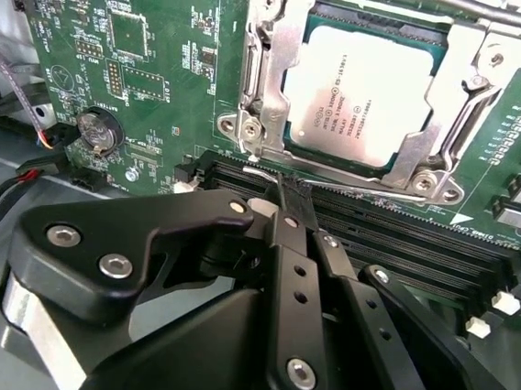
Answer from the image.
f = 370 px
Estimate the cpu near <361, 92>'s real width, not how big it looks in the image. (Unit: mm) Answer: Around 48 millimeters, I'd say.
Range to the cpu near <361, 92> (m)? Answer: About 0.119 meters from the camera.
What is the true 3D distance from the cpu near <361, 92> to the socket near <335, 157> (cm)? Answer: It's about 3.0 centimeters.
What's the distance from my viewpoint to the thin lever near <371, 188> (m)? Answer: Looks like 0.149 meters.
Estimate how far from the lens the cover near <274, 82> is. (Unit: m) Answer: Somewhere near 0.128 meters.
